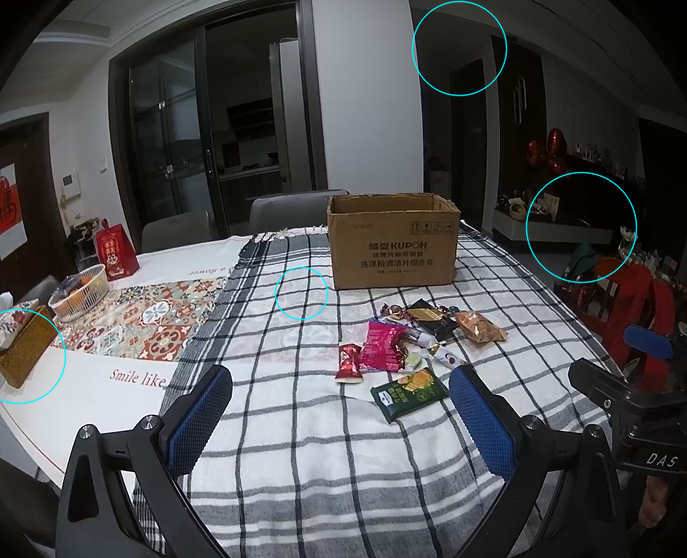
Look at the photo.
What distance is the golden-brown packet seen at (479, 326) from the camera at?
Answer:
It's about 0.330 metres away.
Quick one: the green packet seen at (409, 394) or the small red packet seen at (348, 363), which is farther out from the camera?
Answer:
The small red packet is more distant.
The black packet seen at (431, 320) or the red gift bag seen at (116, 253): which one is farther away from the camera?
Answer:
Probably the red gift bag.
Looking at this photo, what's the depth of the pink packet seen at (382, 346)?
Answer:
Close to 0.333 metres.
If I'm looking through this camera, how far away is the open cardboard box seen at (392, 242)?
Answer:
It's 0.445 metres away.
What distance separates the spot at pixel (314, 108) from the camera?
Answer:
Its depth is about 1.244 metres.
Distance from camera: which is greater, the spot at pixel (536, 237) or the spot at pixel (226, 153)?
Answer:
The spot at pixel (226, 153) is further.
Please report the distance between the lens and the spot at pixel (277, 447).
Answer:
Somewhere near 0.244 metres.
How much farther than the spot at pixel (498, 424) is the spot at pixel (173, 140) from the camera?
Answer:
Close to 1.271 metres.
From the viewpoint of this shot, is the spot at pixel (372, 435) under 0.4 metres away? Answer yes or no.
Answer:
Yes.
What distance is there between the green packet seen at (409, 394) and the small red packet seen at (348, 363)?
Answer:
Roughly 0.087 metres.
